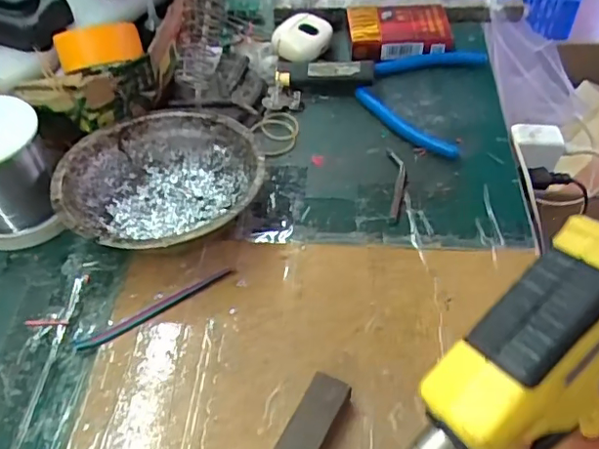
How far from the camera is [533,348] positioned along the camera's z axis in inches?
6.08

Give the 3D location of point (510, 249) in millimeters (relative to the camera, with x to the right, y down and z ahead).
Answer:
(137, 16, 351)

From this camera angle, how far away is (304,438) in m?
0.258

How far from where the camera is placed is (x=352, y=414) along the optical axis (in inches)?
11.16

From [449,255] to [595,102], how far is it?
704 millimetres

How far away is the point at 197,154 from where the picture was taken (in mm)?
401

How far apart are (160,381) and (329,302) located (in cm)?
10.5

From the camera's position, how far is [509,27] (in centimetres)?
55.8

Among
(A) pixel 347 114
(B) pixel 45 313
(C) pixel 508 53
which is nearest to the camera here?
(B) pixel 45 313

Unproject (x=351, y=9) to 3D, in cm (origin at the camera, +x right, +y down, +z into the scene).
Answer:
(4.9, -20.2, 52.4)

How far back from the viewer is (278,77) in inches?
17.90

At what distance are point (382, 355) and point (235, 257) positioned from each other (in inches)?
4.41

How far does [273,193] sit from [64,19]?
192 mm

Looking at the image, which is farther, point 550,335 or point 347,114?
point 347,114

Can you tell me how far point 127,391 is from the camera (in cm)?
29.2

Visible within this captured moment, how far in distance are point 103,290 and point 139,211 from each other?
58mm

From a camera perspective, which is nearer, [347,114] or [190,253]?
[190,253]

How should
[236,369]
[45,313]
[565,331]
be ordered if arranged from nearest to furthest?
1. [565,331]
2. [236,369]
3. [45,313]

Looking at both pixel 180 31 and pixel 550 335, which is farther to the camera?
pixel 180 31

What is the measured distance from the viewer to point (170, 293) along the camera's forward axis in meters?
0.334

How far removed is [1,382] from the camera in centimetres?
30.4

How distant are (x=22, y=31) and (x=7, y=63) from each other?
2.4cm

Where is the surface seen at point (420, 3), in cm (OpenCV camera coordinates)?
(11.6, -21.1, 52.7)
